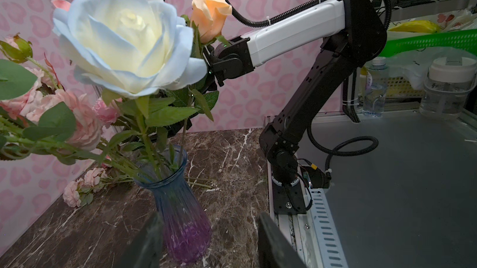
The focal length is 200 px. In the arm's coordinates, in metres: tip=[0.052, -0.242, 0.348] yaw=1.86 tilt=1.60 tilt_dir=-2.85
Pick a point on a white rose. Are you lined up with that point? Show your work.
White rose: at (124, 36)
Spot straight below the gripper: below the picture
Offset right in the picture ≈ -0.030 m
Offset up in the picture ≈ 0.050 m
Picture right, in the arm's axes = (cos(yaw), sin(yaw)) = (cos(1.86), sin(1.86)) = (-0.285, 0.958)
Picture up, in the arm's axes = (-sin(yaw), cos(yaw)) = (-0.958, -0.285)
Move = offset right * picture right + offset up * picture up = -0.030 * (-0.285, 0.958) + 0.050 * (-0.958, -0.285) = (-0.039, -0.043) m
New position = tip + move = (0.052, -0.242) + (-0.039, -0.043) = (0.013, -0.285) m
Distance to move = sqrt((-0.039)^2 + (-0.043)^2) = 0.058 m
Lined up (within 0.02 m)? 0.058 >= 0.02, so no
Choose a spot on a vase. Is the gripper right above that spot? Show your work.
Vase: at (187, 232)
Spot straight below the gripper: below the picture
Offset right in the picture ≈ -0.102 m
Offset up in the picture ≈ 0.189 m
Picture right, in the arm's axes = (cos(yaw), sin(yaw)) = (cos(1.86), sin(1.86)) = (-0.285, 0.958)
Picture up, in the arm's axes = (-sin(yaw), cos(yaw)) = (-0.958, -0.285)
Move = offset right * picture right + offset up * picture up = -0.102 * (-0.285, 0.958) + 0.189 * (-0.958, -0.285) = (-0.152, -0.152) m
New position = tip + move = (0.052, -0.242) + (-0.152, -0.152) = (-0.100, -0.394) m
Distance to move = sqrt((-0.152)^2 + (-0.152)^2) = 0.215 m
Lined up (within 0.02 m)? 0.215 >= 0.02, so no
